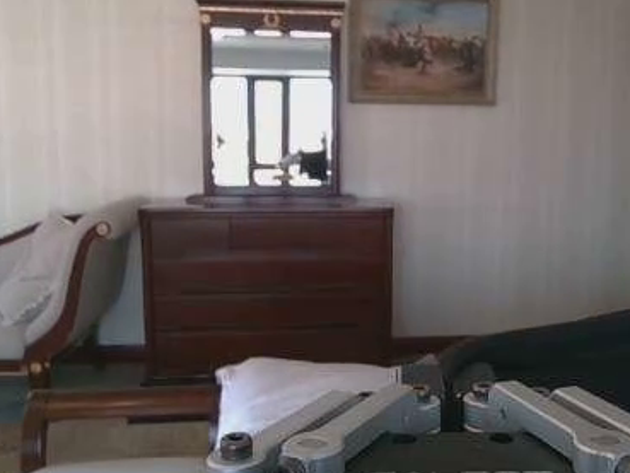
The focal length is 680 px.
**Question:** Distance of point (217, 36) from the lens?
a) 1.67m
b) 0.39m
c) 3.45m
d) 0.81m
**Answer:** c

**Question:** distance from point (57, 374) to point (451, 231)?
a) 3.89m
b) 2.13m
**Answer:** b

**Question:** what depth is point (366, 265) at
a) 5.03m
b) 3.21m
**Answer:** b

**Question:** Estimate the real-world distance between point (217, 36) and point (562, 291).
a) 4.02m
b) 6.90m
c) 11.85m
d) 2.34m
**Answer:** d

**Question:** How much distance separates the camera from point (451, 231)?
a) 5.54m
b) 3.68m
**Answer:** b

